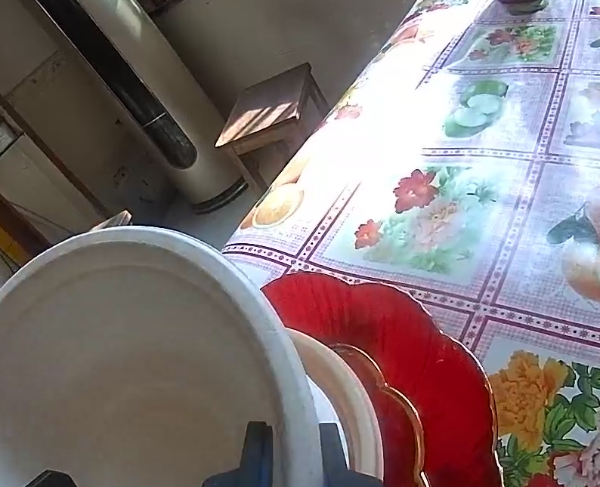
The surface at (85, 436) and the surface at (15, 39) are one hundred ninety-eight centimetres apart.
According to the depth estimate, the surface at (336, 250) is thirty centimetres from the camera.
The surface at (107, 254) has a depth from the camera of fourteen centimetres.
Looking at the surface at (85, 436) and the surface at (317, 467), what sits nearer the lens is the surface at (317, 467).
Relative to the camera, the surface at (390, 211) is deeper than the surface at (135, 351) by fourteen centimetres.
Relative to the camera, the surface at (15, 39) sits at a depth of one hundred fifty-two centimetres.
